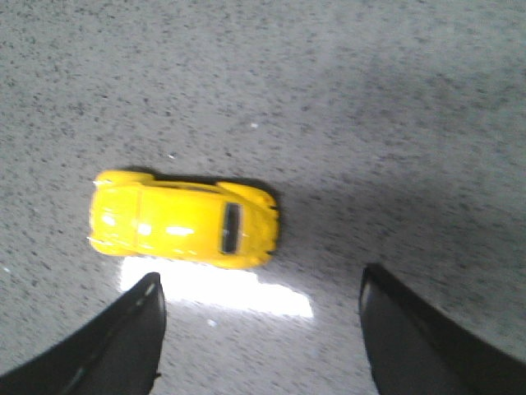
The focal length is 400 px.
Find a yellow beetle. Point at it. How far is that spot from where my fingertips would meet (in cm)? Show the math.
Where the fingertips would meet: pixel (270, 299), depth ≈ 11.7 cm
Yellow beetle: pixel (222, 224), depth ≈ 20.8 cm
Ahead = object depth - fingertip depth = 20.8 - 11.7 = 9.1 cm
Right of the fingertips ≈ -2.3 cm
Down from the fingertips ≈ -1.3 cm
Distance = √(ahead² + right² + down²) = √(9.1² + (-2.3)² + (-1.3)²) = 9.5 cm
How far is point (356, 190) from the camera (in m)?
0.229
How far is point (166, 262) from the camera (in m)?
0.244
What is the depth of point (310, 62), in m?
0.237
